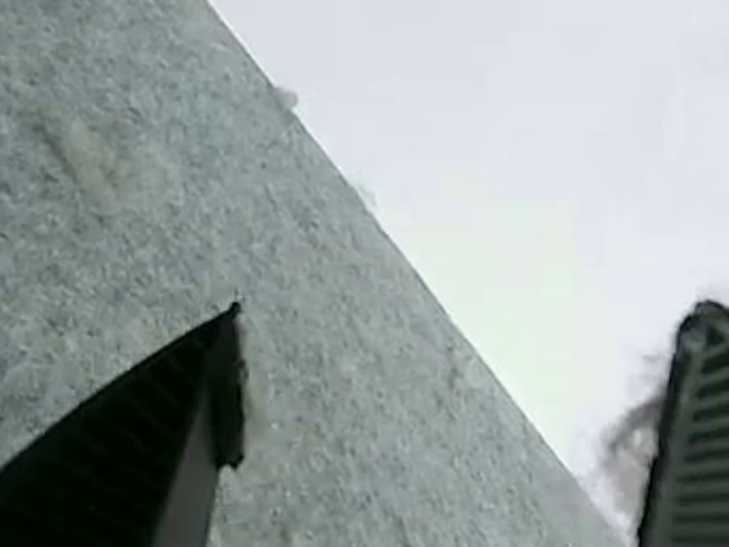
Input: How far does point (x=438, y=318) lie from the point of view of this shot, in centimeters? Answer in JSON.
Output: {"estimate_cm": 51.3}
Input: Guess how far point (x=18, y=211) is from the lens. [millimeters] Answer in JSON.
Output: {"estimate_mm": 281}
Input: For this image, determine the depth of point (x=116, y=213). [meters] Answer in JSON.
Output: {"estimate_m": 0.322}
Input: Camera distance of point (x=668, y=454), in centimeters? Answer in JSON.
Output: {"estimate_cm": 10.2}
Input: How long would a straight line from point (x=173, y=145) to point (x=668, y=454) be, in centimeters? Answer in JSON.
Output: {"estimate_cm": 30.3}
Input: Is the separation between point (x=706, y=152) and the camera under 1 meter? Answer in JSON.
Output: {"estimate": true}
